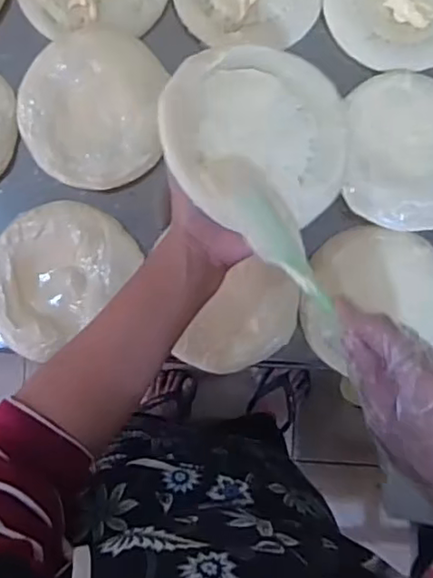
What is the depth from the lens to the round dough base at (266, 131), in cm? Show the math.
Edges: (159, 137), (346, 137)
Real span across the line of sight ≈ 14.1 cm
Span in pixels = 346 − 159 = 187 px
Focal length ≈ 610 px
Depth = focal length × real span / span in pixels = 610 × 14.1 / 187 = 46.0 cm
